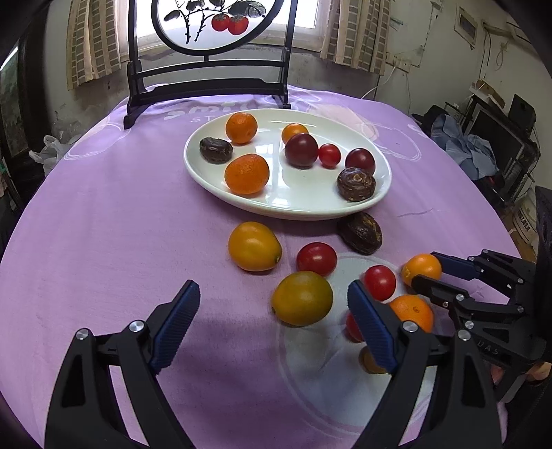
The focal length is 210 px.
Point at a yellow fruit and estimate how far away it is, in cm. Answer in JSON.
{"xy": [303, 298], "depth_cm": 12.6}
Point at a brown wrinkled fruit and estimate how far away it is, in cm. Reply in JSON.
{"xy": [355, 183], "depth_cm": 20.4}
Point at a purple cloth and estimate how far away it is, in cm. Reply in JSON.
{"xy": [116, 229], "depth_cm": 17.2}
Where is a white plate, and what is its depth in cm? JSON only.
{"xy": [294, 193], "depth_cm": 21.9}
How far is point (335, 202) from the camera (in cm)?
21.5
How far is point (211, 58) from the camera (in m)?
0.752
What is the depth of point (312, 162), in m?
0.245
